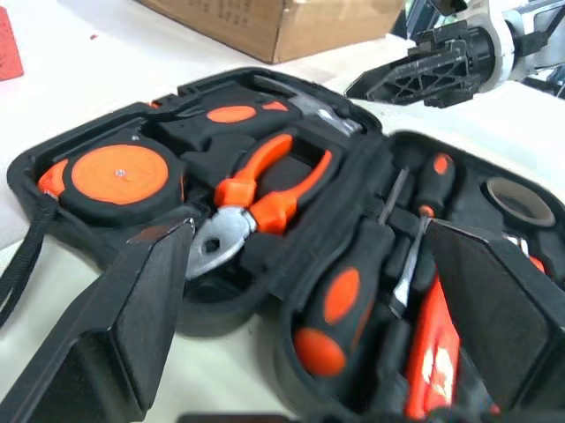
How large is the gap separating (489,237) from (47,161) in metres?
0.194

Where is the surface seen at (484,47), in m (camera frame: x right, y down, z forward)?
(0.162, -0.134, 0.275)

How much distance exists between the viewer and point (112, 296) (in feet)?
0.206

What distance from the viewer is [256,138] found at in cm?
23.5

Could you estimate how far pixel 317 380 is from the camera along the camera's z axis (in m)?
0.129

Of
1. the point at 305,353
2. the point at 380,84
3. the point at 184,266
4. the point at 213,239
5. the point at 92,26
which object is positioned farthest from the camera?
the point at 92,26

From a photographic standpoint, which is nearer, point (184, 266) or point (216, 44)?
point (184, 266)

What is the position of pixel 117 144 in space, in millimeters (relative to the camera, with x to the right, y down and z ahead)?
(-87, -37, 185)

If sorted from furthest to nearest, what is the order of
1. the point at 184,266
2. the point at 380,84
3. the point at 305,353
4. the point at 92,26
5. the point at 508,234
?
the point at 92,26 > the point at 380,84 > the point at 508,234 > the point at 305,353 > the point at 184,266

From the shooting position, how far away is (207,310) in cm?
13.2

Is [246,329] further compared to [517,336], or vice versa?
[246,329]

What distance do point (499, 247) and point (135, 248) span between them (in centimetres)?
7.8

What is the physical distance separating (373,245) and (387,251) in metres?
0.011

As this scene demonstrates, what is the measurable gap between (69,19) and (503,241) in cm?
46.4

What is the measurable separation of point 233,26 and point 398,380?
41.6 centimetres

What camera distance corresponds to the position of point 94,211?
14.9cm

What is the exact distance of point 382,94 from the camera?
30.3 cm

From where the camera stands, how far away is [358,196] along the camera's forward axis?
20.4 cm

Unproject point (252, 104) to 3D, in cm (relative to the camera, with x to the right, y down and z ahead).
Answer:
(-2.1, -8.1, 25.7)

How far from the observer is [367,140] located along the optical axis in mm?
261

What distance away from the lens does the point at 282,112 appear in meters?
0.260

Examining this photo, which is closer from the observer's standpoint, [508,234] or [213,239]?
[213,239]

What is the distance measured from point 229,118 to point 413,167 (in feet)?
0.470
